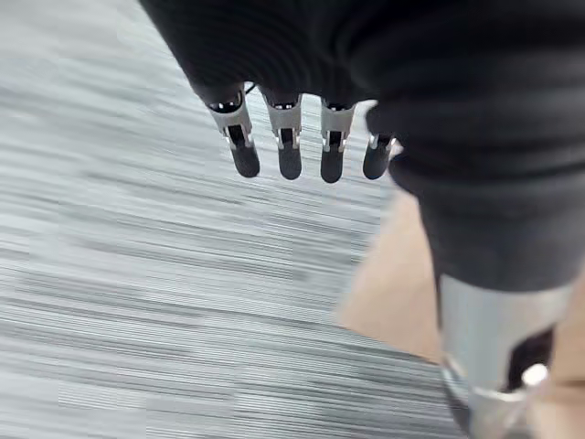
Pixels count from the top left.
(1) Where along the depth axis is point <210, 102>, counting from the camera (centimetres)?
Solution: Approx. 10.3 cm
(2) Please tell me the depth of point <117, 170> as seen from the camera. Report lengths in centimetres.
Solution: Approx. 69.8 cm
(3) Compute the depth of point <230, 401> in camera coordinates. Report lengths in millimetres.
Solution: Approx. 468 mm
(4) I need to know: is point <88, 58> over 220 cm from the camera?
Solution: Nope
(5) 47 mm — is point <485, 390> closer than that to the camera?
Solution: Nope
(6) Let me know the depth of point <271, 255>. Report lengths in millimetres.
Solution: Approx. 672 mm
